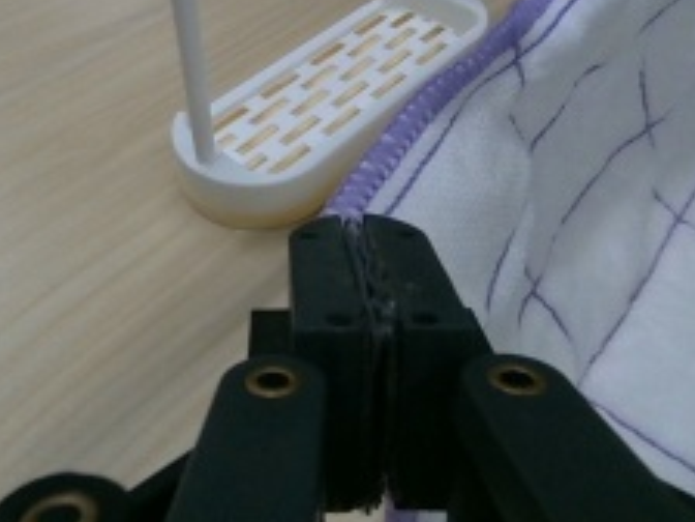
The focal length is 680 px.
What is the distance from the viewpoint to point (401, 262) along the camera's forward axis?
0.304 ft

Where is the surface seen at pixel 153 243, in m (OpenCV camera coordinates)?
(-0.074, -0.006, 0.251)

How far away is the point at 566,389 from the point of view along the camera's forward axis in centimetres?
7.1

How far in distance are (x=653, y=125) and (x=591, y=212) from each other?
0.141ft

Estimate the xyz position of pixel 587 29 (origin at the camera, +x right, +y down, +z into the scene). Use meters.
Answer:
(0.061, -0.059, 0.173)

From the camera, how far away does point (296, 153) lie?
266 millimetres

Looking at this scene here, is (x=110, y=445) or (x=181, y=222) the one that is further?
(x=181, y=222)

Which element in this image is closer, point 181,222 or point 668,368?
point 668,368

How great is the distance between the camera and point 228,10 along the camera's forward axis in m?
0.351

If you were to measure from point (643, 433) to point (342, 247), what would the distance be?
0.154m

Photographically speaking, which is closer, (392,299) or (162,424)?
(392,299)

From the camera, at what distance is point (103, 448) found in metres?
0.202

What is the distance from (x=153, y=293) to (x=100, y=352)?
28 mm

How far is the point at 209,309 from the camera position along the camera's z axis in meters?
0.234

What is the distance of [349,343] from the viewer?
79mm

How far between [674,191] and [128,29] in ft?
0.876

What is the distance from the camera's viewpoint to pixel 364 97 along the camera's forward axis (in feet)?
0.948

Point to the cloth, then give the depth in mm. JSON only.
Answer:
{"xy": [693, 237], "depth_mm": 259}
